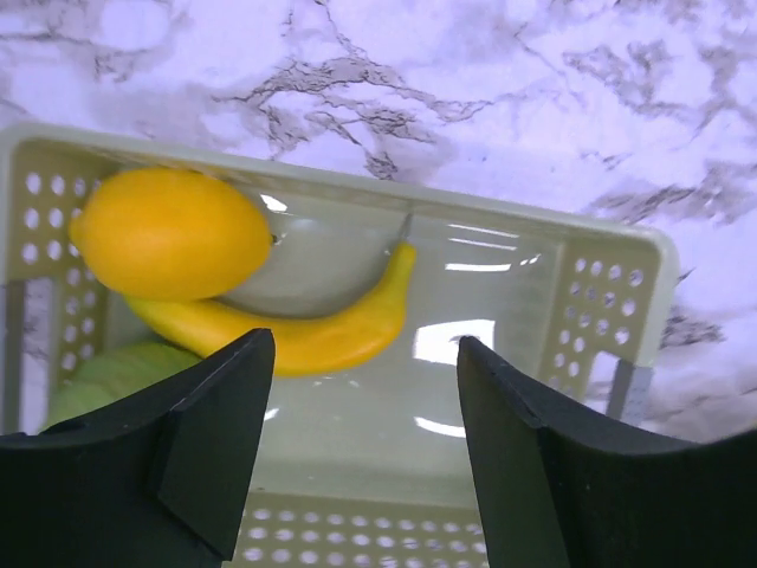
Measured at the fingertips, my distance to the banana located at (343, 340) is 10.4 centimetres.
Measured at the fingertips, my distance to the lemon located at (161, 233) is 11.3 centimetres.
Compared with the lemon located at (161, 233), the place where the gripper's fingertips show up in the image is lower.
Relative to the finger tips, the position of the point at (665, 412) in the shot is lower.
